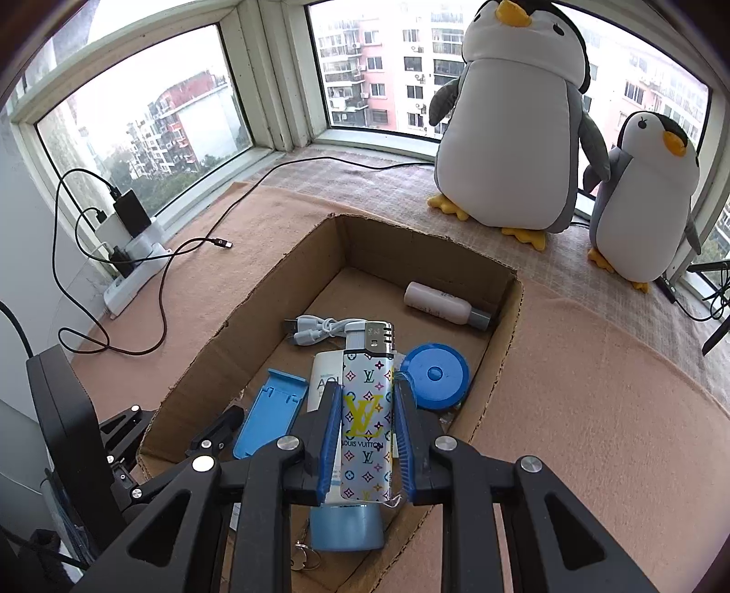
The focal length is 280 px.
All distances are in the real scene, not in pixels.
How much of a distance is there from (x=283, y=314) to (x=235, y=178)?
374 mm

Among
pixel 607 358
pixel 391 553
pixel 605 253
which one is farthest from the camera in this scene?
pixel 605 253

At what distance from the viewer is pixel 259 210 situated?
0.365 metres

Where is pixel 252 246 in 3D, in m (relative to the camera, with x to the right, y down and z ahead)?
(-0.141, -0.087, 0.320)

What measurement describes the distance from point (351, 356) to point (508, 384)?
0.148 meters

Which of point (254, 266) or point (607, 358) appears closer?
point (607, 358)

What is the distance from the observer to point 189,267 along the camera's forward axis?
1.049ft

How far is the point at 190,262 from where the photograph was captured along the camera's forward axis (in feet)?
1.064

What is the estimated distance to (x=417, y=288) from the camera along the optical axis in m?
0.224

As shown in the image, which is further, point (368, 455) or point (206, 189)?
point (206, 189)

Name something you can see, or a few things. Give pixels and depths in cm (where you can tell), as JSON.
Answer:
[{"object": "white patterned lighter", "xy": [368, 361], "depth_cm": 11.4}, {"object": "tripod", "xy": [716, 337]}]

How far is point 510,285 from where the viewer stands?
0.182 m

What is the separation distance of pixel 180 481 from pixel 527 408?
8.61 inches

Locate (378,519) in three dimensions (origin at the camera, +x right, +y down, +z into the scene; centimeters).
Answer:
(0.7, 11.5, 13.0)

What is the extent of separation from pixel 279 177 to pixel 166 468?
44.4 centimetres

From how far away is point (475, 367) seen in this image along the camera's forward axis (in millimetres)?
201

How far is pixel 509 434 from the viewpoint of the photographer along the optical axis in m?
0.176

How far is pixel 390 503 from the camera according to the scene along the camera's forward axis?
0.157 m
